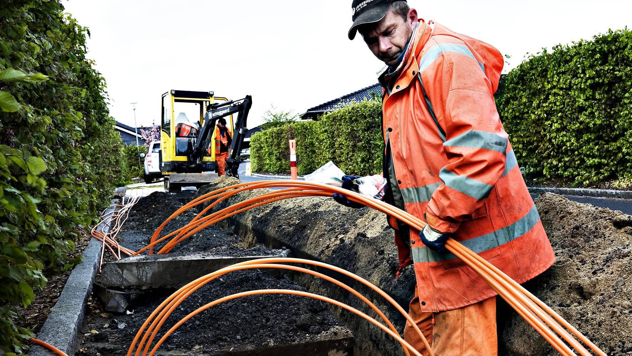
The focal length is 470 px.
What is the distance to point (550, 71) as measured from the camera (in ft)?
29.1

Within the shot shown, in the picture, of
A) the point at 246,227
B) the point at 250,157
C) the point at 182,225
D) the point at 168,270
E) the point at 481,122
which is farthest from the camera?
the point at 250,157

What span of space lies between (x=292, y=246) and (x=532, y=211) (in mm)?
2711

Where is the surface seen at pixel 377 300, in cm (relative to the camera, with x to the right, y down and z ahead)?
(41, 80, 308)

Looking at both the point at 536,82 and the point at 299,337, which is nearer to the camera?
the point at 299,337

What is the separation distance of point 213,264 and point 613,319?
2.75 metres

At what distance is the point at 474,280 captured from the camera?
2.00 meters

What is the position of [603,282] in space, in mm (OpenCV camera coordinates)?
(1275, 465, 2070)

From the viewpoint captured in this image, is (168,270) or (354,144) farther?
(354,144)

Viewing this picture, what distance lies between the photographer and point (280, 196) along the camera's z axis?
3.30 m

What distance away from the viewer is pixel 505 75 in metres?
10.3

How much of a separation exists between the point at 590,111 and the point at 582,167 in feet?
3.51

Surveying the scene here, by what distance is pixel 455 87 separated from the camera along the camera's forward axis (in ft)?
6.09

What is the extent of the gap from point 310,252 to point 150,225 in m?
4.30

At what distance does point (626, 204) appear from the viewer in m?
6.60

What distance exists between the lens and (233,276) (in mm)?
3508

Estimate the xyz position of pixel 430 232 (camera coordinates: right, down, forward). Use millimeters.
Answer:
(474, 225, 1939)

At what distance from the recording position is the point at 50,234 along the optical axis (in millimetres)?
2598

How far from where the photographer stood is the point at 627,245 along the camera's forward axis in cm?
220

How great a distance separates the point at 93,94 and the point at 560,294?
257 inches

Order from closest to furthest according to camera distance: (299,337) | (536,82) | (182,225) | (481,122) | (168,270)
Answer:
1. (481,122)
2. (299,337)
3. (168,270)
4. (182,225)
5. (536,82)

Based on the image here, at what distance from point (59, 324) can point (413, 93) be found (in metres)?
2.39

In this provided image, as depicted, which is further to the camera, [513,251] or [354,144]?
[354,144]
